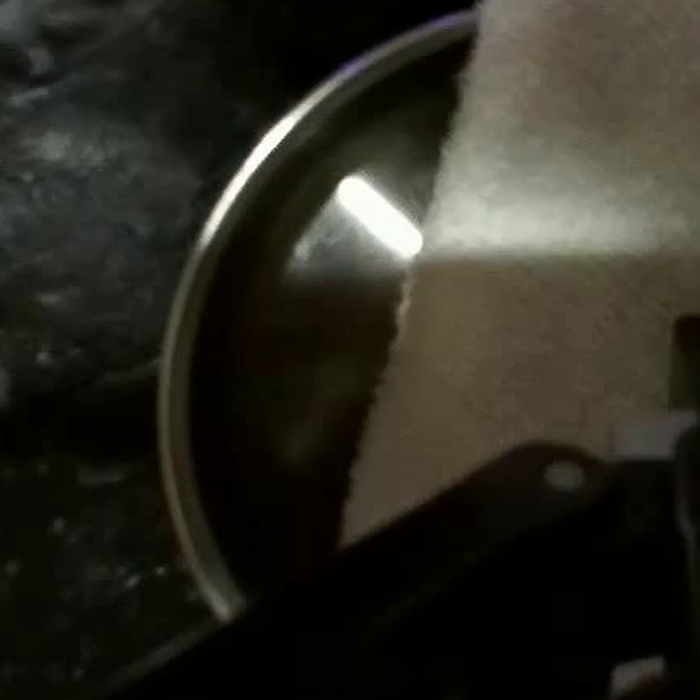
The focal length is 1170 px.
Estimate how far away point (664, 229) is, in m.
0.162
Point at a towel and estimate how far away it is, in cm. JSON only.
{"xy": [694, 85], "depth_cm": 15.7}
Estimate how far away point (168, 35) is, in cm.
18.0
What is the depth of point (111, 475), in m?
0.187
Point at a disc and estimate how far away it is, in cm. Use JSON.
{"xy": [278, 373], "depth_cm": 18.7}
